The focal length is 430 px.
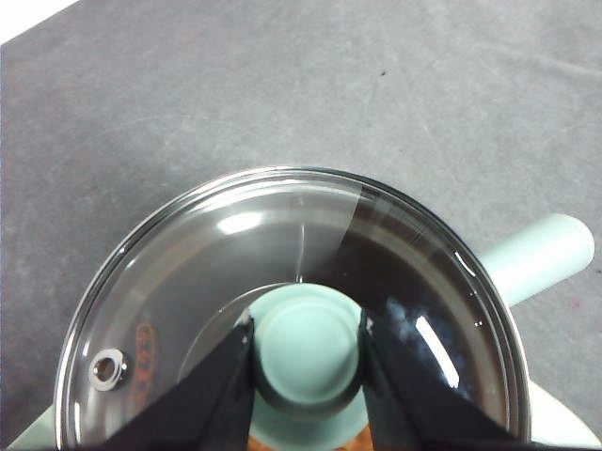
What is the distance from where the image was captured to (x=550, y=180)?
0.368 m

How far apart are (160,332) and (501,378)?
128 mm

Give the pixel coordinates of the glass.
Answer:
(282, 235)

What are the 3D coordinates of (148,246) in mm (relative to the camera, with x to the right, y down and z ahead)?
(-63, 8, 168)

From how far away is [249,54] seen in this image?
40.9 cm

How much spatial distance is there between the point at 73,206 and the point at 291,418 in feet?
0.948

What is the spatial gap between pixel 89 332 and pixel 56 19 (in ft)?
1.282

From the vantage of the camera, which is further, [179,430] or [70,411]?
[70,411]

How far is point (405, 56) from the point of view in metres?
0.421

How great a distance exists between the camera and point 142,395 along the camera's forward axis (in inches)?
6.08

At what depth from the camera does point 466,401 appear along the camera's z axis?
77 mm

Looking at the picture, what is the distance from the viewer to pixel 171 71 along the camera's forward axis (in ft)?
1.290

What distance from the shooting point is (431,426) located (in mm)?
70

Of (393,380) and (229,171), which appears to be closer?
(393,380)

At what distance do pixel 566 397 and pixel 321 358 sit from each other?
266 mm

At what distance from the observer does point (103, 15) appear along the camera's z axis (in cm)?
42.0

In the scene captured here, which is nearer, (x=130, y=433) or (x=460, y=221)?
(x=130, y=433)

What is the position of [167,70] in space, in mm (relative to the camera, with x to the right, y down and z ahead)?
(-129, -142, 394)
